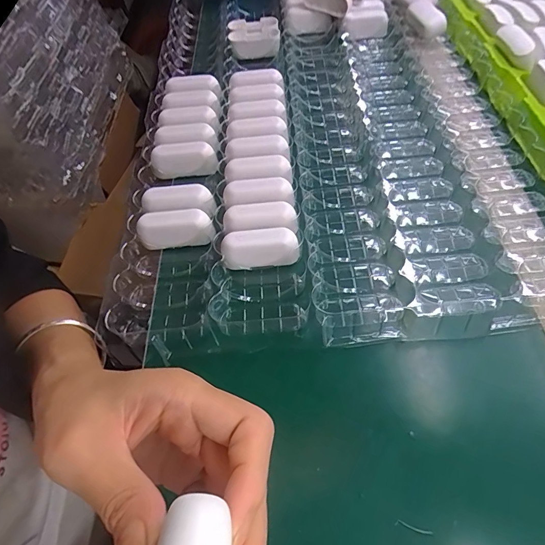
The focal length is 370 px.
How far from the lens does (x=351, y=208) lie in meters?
0.35

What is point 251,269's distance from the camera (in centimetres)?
31.8

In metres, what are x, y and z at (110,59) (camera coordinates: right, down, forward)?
(-0.442, -0.583, 1.099)

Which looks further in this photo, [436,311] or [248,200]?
[248,200]

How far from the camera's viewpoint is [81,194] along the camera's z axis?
841 millimetres

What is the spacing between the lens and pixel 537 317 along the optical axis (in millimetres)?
264

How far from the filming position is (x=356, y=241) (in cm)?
32.6

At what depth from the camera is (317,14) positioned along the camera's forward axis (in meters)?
0.54

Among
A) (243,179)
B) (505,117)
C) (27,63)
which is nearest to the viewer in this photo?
(243,179)

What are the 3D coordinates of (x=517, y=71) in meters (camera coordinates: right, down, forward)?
(0.274, -0.223, 0.414)

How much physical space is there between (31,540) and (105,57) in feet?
3.73

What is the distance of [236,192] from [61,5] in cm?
82.7

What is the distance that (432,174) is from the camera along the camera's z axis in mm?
363

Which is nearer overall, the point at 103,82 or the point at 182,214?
the point at 182,214

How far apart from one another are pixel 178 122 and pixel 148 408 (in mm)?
335

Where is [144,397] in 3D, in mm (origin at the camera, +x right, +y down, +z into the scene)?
(-56, 55, 164)

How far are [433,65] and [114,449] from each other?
53.6 cm

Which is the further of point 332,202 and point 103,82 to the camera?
point 103,82

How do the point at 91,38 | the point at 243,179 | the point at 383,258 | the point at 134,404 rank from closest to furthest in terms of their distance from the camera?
the point at 134,404
the point at 383,258
the point at 243,179
the point at 91,38

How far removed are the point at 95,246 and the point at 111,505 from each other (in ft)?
2.60

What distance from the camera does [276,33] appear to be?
0.50 metres

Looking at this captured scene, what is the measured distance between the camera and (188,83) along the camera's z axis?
0.45 m

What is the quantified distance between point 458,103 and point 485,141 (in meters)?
0.07
